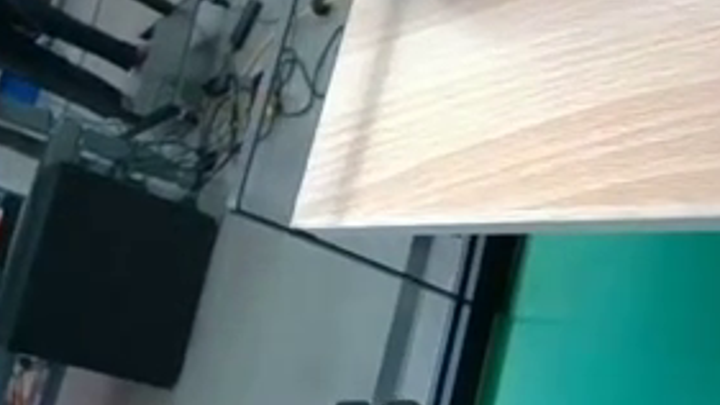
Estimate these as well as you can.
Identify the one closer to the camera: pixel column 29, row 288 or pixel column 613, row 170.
pixel column 613, row 170
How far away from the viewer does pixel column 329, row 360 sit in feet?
6.6
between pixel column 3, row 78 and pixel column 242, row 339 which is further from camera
pixel column 3, row 78
